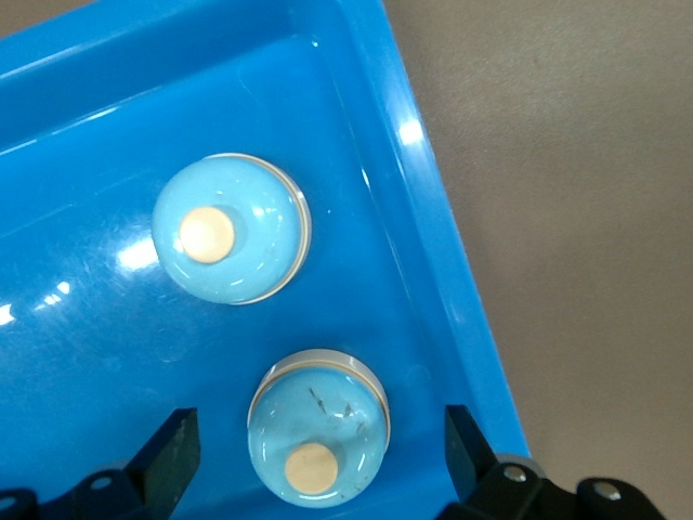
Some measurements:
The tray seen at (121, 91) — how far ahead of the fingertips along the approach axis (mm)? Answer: Still 29 millimetres.
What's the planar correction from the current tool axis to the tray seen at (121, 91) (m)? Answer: It's 0.086 metres left and 0.130 metres up.
